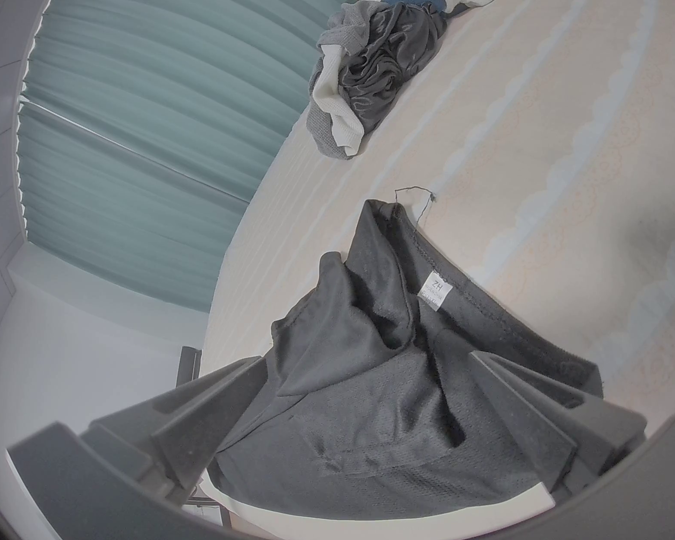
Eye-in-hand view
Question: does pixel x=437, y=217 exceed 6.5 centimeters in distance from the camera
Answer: yep

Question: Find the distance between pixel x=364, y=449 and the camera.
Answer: around 11.7 centimeters

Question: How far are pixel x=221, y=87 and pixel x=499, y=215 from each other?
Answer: around 169.0 centimeters

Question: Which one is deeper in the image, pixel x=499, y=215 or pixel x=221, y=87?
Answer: pixel x=221, y=87

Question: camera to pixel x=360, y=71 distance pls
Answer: around 22.1 centimeters

